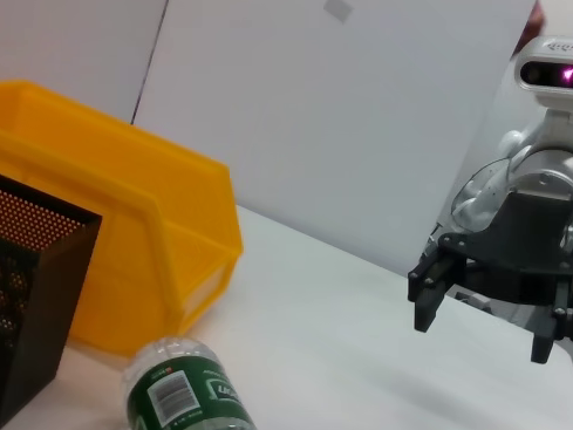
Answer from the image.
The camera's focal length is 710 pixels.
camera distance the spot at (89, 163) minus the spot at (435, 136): -27.0cm
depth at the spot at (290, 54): 85.8cm
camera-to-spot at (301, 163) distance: 88.5cm
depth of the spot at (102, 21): 75.9cm
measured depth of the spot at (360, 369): 59.1cm
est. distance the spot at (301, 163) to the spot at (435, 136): 16.4cm
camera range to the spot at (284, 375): 53.8cm
